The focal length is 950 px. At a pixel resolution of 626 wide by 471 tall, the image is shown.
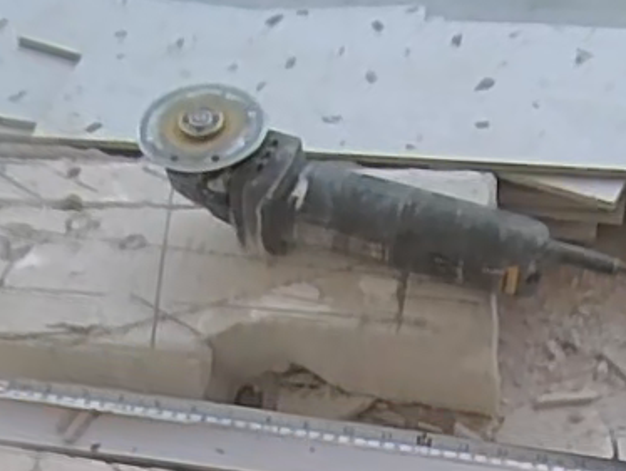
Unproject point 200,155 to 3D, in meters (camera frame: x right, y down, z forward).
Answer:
(-0.073, -0.052, 0.646)

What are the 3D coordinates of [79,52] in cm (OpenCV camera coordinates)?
(-21.3, -16.7, 93.5)

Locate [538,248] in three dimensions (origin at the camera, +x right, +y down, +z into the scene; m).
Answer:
(0.148, 0.008, 0.618)

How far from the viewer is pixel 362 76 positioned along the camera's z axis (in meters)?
0.83

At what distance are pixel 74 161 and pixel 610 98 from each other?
437 millimetres

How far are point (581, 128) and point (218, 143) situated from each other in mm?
292

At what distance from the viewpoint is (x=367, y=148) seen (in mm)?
769

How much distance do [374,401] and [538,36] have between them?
368 mm

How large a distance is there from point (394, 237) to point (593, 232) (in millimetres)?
218

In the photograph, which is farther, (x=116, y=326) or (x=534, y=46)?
(x=534, y=46)

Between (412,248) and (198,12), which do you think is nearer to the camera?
(412,248)

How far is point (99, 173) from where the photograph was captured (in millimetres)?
782

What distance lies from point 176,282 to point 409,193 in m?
0.18

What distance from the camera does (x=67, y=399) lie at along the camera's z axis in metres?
0.65

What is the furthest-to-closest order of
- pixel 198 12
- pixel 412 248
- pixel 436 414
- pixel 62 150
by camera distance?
pixel 198 12 > pixel 62 150 > pixel 436 414 > pixel 412 248

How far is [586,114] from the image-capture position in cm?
75.9

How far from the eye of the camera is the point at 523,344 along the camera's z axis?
74.2 centimetres

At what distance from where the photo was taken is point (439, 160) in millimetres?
749

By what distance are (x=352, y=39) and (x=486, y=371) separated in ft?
1.15

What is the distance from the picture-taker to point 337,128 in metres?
0.79

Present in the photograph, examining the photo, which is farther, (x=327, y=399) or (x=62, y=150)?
(x=62, y=150)

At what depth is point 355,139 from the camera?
0.78 metres

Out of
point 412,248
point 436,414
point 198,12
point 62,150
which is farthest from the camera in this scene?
point 198,12
